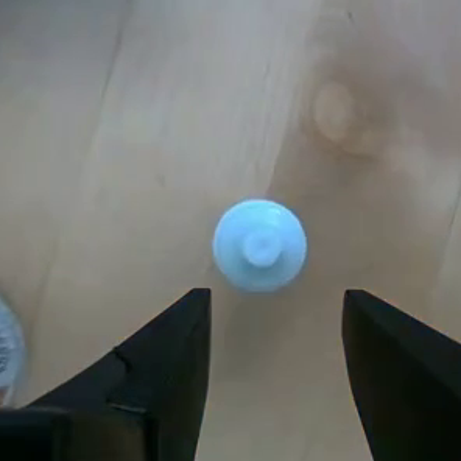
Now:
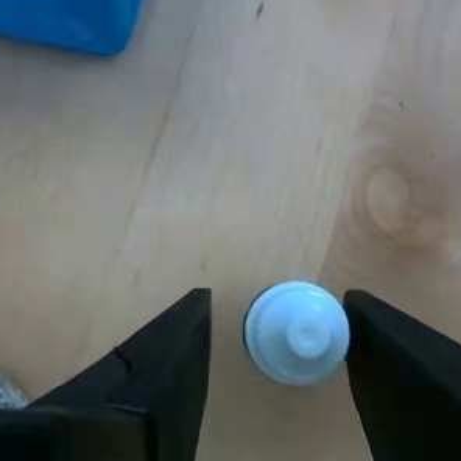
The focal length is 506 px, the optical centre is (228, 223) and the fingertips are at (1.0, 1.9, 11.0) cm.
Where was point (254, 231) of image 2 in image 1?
[208, 146]
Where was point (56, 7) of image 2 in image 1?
out of view
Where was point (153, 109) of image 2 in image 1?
[107, 31]
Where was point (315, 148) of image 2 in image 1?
[264, 69]
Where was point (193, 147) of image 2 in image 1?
[148, 68]
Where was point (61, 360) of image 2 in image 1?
[35, 270]
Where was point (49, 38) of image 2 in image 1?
out of view
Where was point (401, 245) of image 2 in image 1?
[346, 153]
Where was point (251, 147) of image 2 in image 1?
[203, 66]
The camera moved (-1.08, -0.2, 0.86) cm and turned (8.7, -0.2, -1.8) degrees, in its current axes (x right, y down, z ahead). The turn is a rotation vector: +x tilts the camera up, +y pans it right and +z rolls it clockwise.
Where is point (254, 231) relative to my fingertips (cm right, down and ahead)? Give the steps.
Match in image 1: (208, 146)
Lens distortion: small
With the camera's turn undone = (208, 146) rotated by (-8.7, 0.2, 1.8) degrees = (211, 223)
Disparity in x = 211 - 254 = -43 px
Pixels from centre = 211 - 228 = -17 px
Depth = (focal length · move right - pixels from centre · move ahead) / disparity = (506 · (-1.08) - (-17) · 0.86) / (-43) = (-546.48 - (-14.62)) / (-43) = -531.86 / (-43) = 12.4 cm
Right of the camera = (x - centre x) · depth / focal length = (254 - 228) · 12.4 / 506 = 0.6 cm
Down from the camera = (y - centre y) · depth / focal length = (231 - 223) · 12.4 / 506 = 0.2 cm
From the fingertips = (right, down, depth) - fingertips = (0.6, 0.2, 12.4) - (1.0, 1.9, 11.0) = (-0.4, -1.7, 1.4) cm
Would closing now pinch that exact spot? no
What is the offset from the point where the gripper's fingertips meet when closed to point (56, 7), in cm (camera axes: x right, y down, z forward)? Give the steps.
Match in image 1: out of view, so can't triangulate
Depth by eye ≈ 10.6 cm
Right of the camera = (x - centre x) · depth / focal length = (56 - 228) · 10.6 / 506 = -3.6 cm
Down from the camera = (y - centre y) · depth / focal length = (7 - 223) · 10.6 / 506 = -4.5 cm
From the fingertips = (right, down, depth) - fingertips = (-3.6, -4.5, 10.6) - (1.0, 1.9, 11.0) = (-4.6, -6.4, -0.4) cm
Would closing now pinch that exact spot? no
